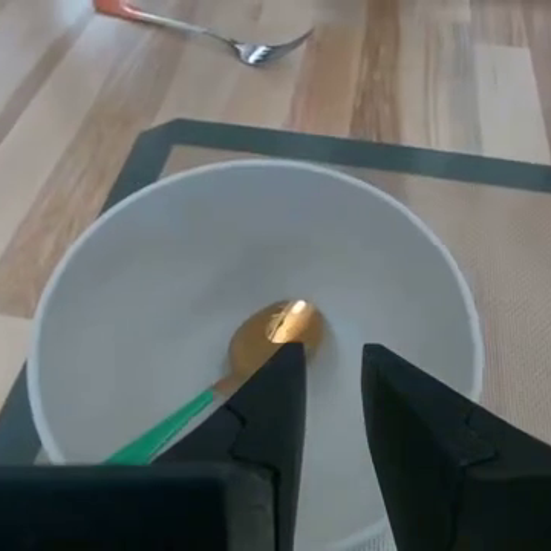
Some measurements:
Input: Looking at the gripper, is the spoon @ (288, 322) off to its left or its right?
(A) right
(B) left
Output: (B)
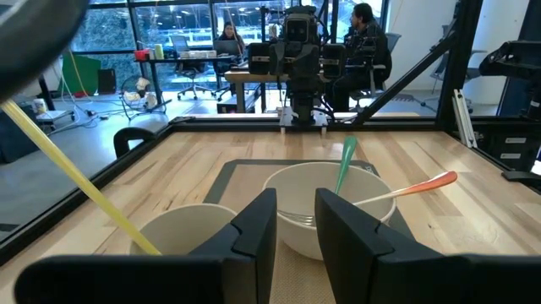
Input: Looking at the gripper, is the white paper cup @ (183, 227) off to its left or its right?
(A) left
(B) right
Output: (A)
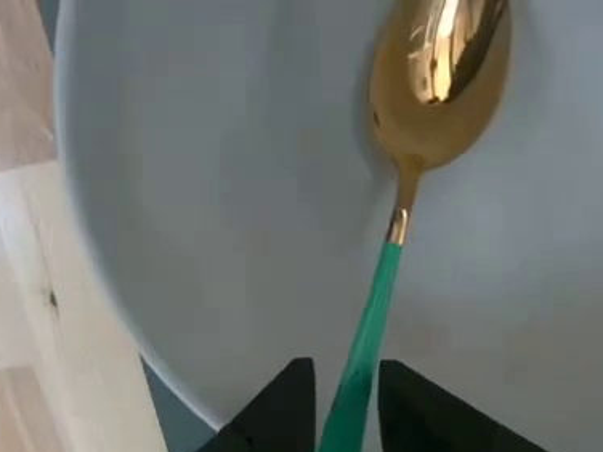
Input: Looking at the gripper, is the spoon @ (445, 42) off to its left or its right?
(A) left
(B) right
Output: (B)
